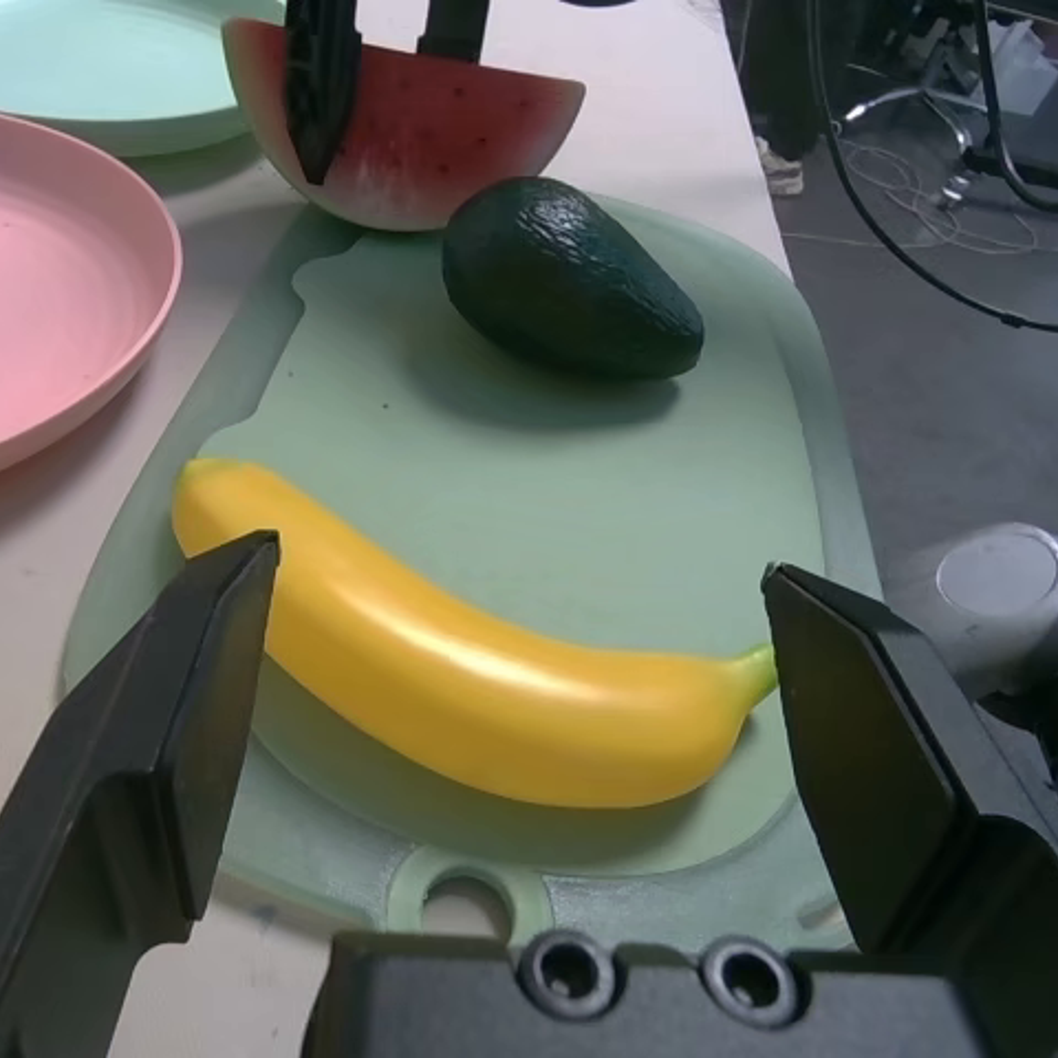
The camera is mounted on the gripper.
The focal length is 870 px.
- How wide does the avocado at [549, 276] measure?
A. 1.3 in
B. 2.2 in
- B
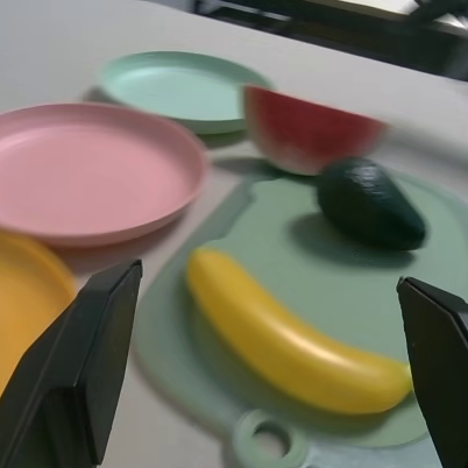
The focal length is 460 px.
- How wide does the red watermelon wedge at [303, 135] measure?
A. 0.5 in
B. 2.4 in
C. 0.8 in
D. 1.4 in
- B
